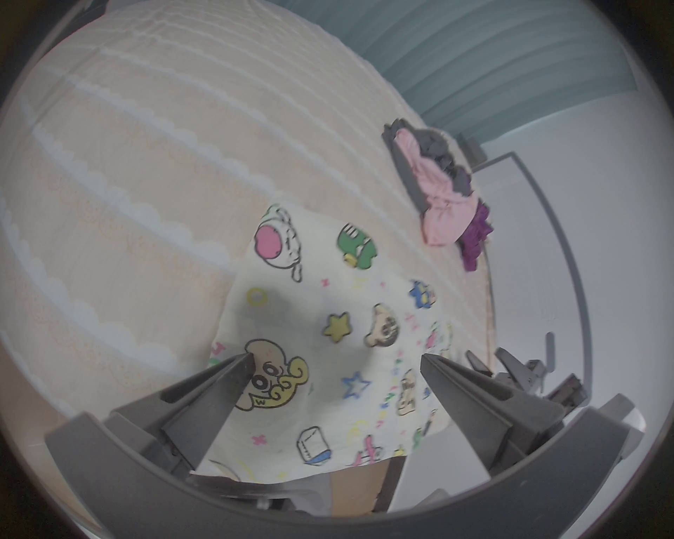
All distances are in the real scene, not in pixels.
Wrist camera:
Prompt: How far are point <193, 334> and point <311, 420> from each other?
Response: 0.093 m

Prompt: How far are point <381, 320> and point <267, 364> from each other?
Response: 0.101 m

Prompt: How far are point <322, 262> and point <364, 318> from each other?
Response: 0.057 m

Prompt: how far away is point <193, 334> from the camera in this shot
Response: 0.093 m

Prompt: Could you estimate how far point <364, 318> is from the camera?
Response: 0.146 m

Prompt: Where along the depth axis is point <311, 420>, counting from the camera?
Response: 0.097 m

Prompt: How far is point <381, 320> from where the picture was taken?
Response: 0.157 m

